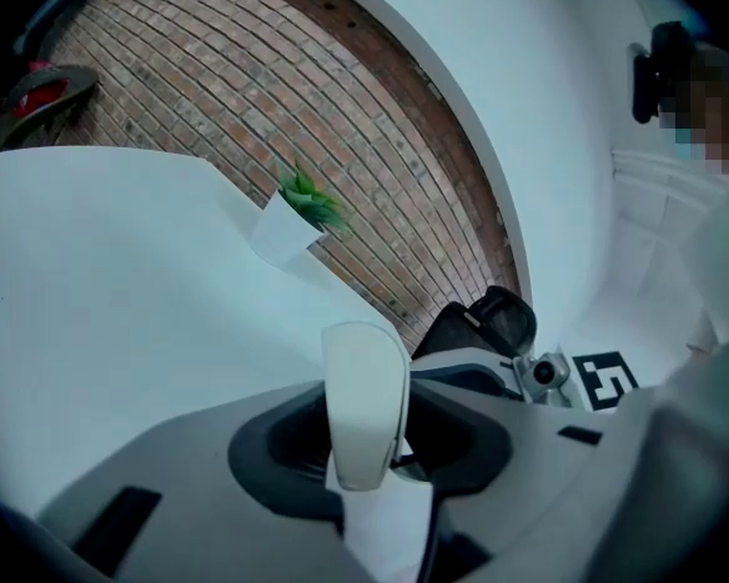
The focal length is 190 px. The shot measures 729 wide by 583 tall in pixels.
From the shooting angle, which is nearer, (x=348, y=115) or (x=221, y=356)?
(x=221, y=356)

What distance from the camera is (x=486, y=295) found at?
61.4cm

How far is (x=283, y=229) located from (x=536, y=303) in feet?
4.788

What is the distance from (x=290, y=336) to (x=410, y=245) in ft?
2.072

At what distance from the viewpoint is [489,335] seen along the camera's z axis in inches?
20.94

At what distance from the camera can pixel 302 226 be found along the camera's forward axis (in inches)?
10.47

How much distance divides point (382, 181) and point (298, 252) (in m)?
0.449

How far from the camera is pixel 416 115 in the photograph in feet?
1.595

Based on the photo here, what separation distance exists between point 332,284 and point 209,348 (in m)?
0.384

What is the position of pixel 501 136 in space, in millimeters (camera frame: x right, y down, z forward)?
(468, -532, 445)

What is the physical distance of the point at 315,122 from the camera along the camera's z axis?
0.451 metres

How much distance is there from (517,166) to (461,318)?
2.090 feet

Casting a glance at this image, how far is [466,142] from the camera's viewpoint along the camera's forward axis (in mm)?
557

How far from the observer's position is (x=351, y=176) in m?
0.561

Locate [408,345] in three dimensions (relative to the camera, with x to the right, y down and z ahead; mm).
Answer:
(251, 307, 1037)

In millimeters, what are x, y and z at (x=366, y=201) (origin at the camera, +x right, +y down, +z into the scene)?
(5, -311, 613)

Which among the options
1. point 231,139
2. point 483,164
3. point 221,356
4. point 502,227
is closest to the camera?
point 221,356

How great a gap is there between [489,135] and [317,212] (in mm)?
644

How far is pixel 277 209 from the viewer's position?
0.253 meters

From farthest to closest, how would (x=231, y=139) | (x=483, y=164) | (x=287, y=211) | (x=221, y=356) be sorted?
(x=483, y=164) > (x=231, y=139) > (x=287, y=211) > (x=221, y=356)

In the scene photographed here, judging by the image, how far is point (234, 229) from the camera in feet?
0.904

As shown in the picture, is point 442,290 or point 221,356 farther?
point 442,290
